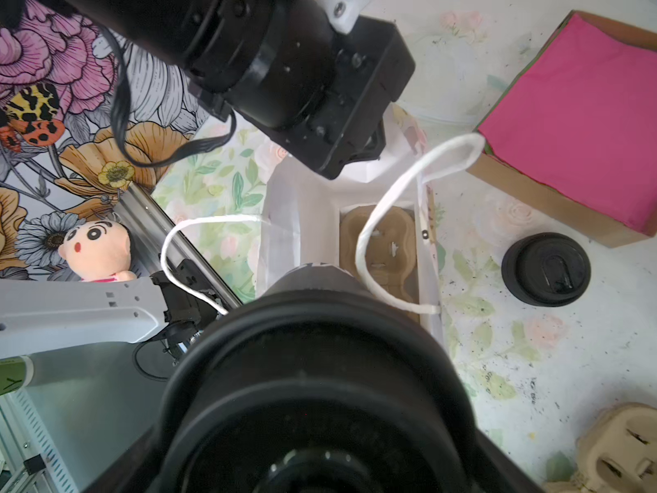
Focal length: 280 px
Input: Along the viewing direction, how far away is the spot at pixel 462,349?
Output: 392mm
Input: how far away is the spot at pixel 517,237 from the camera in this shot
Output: 401mm
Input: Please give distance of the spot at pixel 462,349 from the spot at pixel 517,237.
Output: 165mm
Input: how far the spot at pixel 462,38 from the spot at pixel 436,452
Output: 560mm
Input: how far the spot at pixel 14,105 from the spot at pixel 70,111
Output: 59mm
